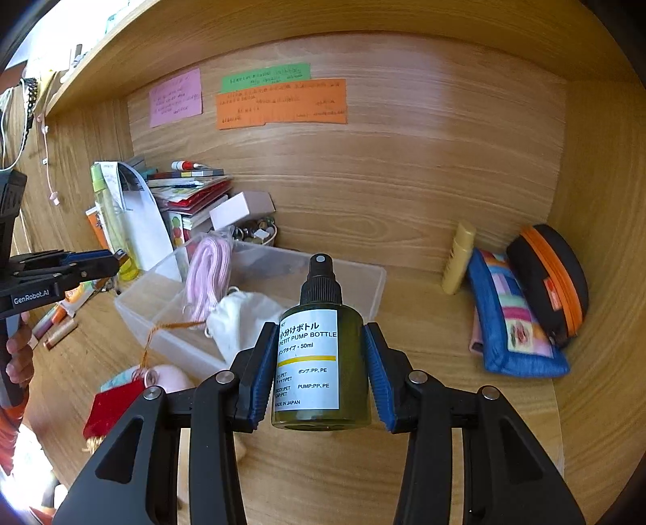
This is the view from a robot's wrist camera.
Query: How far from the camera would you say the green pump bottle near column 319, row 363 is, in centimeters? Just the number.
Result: 8.7
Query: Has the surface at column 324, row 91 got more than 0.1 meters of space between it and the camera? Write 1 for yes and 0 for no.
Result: 1
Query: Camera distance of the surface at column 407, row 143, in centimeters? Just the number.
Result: 27.8
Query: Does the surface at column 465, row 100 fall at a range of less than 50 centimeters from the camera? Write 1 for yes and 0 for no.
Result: 1
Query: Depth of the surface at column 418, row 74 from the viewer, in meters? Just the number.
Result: 0.220
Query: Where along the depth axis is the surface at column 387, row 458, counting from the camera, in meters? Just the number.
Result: 0.157
